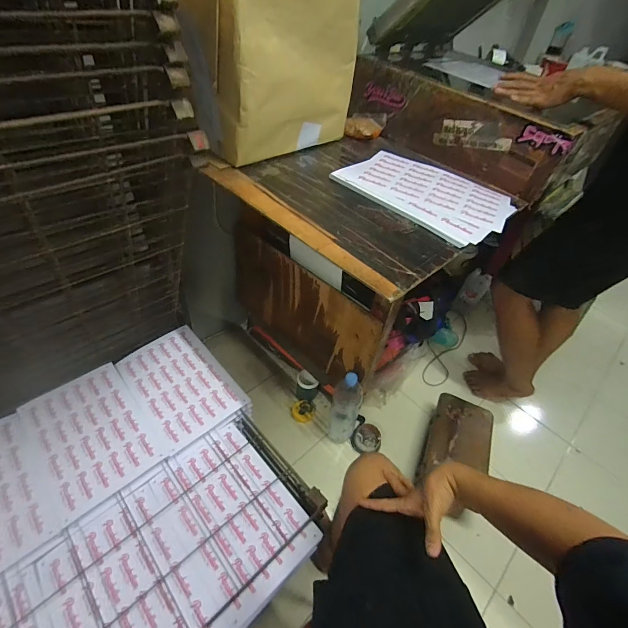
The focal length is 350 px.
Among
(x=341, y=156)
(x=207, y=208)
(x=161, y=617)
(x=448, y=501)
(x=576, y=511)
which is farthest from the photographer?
(x=207, y=208)

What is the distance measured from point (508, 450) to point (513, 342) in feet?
1.512

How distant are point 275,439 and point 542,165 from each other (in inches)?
39.16

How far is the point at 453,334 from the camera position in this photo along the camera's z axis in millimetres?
1506

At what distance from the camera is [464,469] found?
48.0 cm

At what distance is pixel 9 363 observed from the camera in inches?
28.96

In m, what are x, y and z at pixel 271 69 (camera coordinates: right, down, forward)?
(-0.081, -0.465, 0.658)

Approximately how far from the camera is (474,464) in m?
1.054

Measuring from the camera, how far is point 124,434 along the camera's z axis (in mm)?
780

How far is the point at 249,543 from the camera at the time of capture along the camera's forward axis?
0.681 metres

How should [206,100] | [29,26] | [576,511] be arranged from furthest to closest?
1. [206,100]
2. [576,511]
3. [29,26]

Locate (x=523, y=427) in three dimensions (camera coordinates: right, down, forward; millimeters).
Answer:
(804, 433, 1325)

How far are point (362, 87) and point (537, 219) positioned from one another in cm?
90.4

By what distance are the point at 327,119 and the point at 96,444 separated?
92.9cm

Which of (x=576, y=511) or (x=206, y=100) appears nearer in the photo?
(x=576, y=511)

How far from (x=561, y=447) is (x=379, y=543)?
3.482 ft

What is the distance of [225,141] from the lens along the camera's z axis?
73.4 cm

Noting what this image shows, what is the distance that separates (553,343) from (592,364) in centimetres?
52.9

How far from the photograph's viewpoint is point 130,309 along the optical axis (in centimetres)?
87.8

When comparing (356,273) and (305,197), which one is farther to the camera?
(305,197)

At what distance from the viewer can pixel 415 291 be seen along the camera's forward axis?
3.336 ft

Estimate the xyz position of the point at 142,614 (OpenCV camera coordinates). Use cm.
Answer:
(-29.5, 51.7, 59.4)
